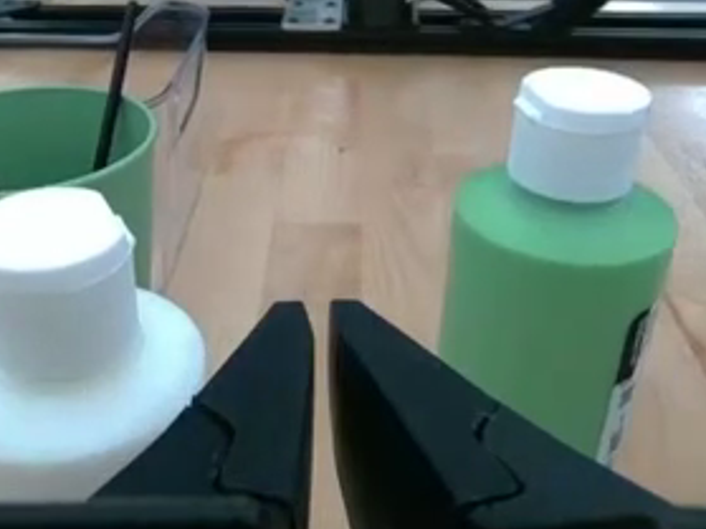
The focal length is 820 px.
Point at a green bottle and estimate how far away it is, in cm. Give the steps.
Pixel: (563, 229)
Edge pixels: (453, 224), (662, 283)
Size in the image = sqrt((662 - 453)^2 + (283 - 224)^2) = 217 px
Actual size: about 4.6 cm
Depth = focal length * actual size / size in the image = 820 * 4.6 / 217 = 17.4 cm
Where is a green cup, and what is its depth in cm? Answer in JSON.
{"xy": [21, 130], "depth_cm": 29.9}
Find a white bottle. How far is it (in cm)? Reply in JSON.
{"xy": [67, 375], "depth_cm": 13.4}
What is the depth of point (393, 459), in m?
0.076
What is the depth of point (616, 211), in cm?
18.0
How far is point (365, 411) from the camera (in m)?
0.085
